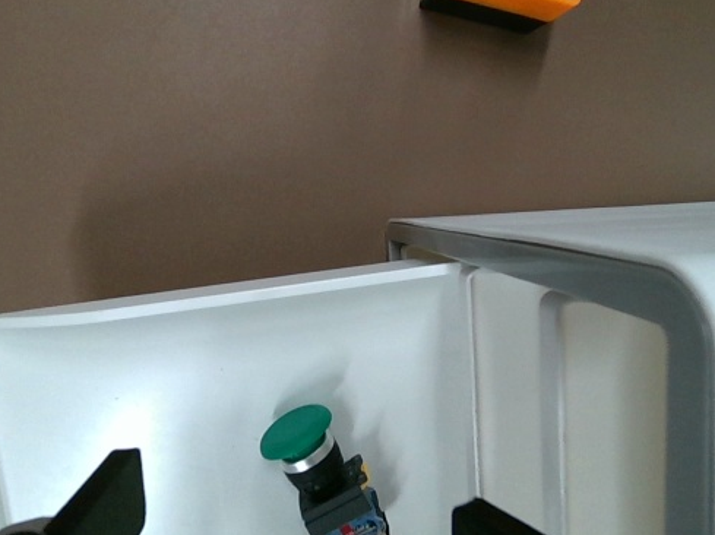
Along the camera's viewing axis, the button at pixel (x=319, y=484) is 27.5 cm out.
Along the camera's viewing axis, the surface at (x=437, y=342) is 30.0 cm out.
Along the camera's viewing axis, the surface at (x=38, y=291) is 35.0 cm out.
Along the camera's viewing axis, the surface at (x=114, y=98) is 33.9 cm out.
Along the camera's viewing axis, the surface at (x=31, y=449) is 28.3 cm out.
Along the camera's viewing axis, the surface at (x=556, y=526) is 20.2 cm out.
